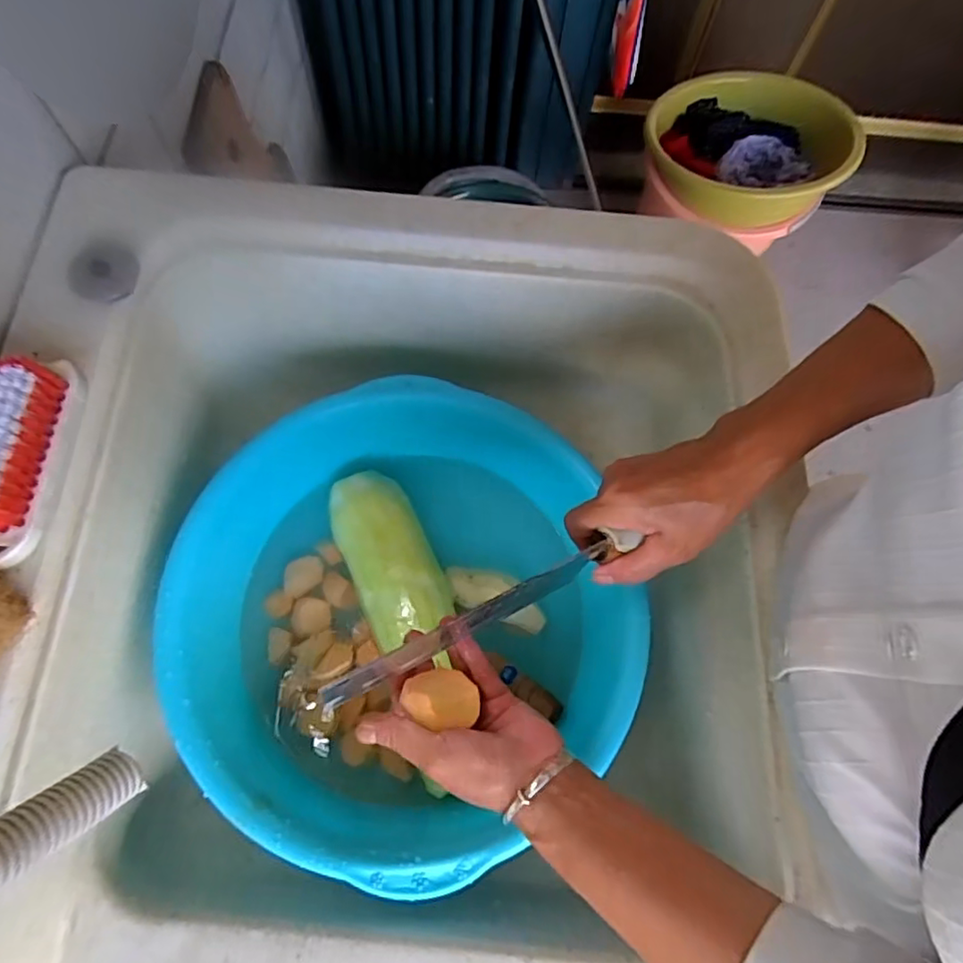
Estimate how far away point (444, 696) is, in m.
0.363
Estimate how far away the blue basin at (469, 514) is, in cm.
49.6
